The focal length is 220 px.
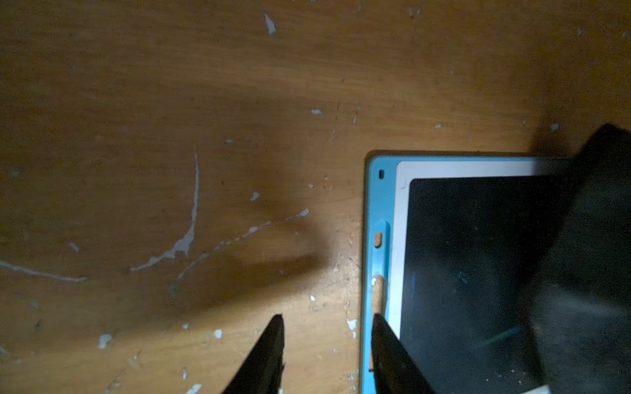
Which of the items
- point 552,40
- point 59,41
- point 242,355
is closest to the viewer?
point 59,41

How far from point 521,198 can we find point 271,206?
0.162 meters

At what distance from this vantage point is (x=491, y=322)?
0.159m

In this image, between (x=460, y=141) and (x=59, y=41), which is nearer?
(x=59, y=41)

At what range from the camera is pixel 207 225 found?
3.99 inches

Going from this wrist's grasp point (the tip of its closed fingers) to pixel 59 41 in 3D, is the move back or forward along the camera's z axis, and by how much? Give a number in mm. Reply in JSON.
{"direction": "back", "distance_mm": 17}

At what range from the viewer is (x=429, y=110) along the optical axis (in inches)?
4.79

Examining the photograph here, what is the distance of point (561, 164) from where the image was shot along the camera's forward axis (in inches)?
6.05

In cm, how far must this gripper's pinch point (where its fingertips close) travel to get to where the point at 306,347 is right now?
4.2

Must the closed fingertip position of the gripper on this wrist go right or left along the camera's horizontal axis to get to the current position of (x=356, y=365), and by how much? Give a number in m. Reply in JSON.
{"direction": "right", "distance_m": 0.021}

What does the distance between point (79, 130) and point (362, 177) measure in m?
0.119

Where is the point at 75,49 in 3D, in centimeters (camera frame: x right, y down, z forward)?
(-8.9, -5.0, 7.9)

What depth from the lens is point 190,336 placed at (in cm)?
10.7

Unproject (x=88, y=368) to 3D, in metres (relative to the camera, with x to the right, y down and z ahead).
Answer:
(-0.104, 0.070, 0.097)

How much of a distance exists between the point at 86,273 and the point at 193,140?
2.67 inches

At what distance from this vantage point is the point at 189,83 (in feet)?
0.295

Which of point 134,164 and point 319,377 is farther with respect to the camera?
point 319,377

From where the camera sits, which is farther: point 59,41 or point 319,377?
point 319,377

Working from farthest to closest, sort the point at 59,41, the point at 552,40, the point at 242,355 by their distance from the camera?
1. the point at 552,40
2. the point at 242,355
3. the point at 59,41

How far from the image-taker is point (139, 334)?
0.101m

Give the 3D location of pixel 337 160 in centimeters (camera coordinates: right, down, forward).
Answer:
(0.8, -1.8, 11.2)

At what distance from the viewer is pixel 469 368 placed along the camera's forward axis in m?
0.160

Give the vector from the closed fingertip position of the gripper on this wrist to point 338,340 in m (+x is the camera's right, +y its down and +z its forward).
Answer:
(0.009, 0.027, 0.034)

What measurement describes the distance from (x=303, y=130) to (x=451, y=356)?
6.77 inches

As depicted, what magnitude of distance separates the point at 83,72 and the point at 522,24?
0.708 feet

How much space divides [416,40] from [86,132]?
0.493 ft

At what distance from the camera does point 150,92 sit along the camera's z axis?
87 millimetres
